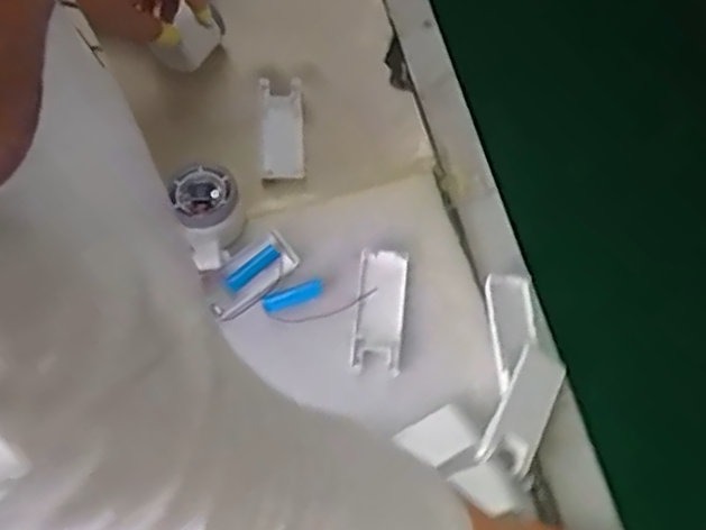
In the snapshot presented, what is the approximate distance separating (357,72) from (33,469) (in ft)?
1.838

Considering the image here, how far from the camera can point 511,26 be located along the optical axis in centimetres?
93.1

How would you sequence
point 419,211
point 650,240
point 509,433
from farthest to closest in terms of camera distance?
point 650,240 > point 419,211 > point 509,433

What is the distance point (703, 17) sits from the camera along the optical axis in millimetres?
767

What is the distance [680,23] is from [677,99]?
0.080 metres

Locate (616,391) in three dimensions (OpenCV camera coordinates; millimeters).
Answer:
(300, 143, 859)

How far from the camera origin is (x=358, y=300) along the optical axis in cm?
60.9

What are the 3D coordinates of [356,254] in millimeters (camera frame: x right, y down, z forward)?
(3, -9, 623)

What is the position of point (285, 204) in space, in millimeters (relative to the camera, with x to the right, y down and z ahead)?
(-57, -51, 641)

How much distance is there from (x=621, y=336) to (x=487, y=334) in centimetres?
32.1

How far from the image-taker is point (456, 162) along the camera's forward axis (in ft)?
2.183

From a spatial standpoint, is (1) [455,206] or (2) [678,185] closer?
(1) [455,206]

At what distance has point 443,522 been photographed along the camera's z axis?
304 mm

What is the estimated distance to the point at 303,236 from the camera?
2.058 feet

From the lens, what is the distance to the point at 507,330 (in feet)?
1.952

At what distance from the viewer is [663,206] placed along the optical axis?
793mm

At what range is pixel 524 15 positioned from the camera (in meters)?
0.922

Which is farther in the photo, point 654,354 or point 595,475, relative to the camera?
point 654,354

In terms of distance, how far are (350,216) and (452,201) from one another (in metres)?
0.089

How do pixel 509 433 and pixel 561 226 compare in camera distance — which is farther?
pixel 561 226

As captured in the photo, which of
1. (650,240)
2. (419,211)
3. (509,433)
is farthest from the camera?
(650,240)

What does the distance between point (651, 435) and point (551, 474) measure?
295 millimetres

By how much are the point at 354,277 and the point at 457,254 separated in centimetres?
8.9
